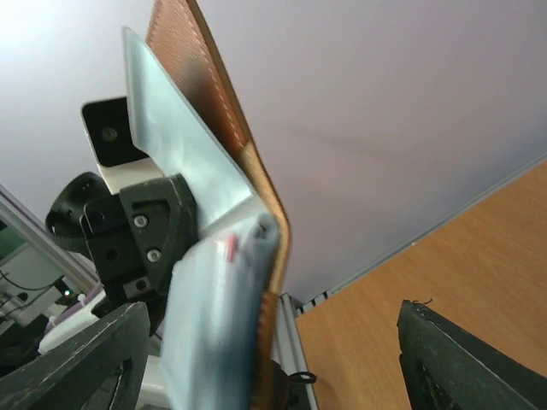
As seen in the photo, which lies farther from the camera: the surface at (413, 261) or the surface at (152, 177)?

The surface at (413, 261).

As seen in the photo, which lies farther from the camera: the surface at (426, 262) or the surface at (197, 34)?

The surface at (426, 262).

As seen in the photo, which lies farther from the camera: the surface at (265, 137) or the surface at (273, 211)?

The surface at (265, 137).

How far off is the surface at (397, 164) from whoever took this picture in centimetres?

66.1 cm.

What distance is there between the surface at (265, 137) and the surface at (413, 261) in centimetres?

35.1 cm.

